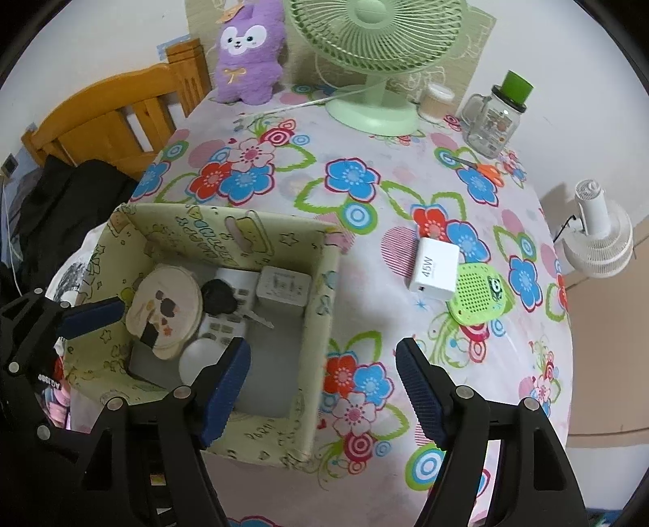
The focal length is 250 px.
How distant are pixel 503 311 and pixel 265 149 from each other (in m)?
0.389

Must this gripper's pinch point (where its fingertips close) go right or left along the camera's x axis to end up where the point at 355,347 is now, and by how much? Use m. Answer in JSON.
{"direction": "right", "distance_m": 0.030}

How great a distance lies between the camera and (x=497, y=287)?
25.3 cm

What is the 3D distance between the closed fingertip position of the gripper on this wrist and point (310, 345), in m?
0.011

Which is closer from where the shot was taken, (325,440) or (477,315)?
(325,440)

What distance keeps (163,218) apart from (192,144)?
24.5 centimetres

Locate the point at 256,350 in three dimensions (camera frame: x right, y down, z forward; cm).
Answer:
(-5.9, 6.5, 21.3)

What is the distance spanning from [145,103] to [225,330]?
63.1 cm

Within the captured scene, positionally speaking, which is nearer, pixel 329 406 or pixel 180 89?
pixel 329 406

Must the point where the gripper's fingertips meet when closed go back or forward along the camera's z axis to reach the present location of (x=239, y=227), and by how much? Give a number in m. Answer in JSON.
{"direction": "forward", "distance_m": 0.040}

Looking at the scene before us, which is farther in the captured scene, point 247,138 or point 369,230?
point 247,138

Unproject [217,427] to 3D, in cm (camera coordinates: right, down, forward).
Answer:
(-3.7, 5.2, 7.0)

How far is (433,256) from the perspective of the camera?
239 mm

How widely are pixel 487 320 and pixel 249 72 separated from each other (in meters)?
0.520

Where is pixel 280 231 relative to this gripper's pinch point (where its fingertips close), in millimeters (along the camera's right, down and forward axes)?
(-30, -68, 39)

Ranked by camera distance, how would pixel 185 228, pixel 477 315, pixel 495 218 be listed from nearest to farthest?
pixel 185 228 < pixel 477 315 < pixel 495 218

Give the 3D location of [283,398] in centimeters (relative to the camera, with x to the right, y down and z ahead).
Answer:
(-3.4, 10.6, 19.9)

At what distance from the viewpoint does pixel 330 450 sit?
0.621 ft

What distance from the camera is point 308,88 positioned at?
408mm

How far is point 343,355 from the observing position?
0.736 ft

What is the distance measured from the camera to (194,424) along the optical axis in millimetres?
63

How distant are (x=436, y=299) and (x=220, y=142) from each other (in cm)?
37.5

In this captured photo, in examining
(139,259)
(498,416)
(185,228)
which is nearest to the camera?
(498,416)

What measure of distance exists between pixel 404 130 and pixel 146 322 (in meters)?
0.449

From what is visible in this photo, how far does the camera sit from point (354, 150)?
0.331 metres

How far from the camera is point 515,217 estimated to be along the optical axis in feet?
1.028

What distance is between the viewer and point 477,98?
0.307 m
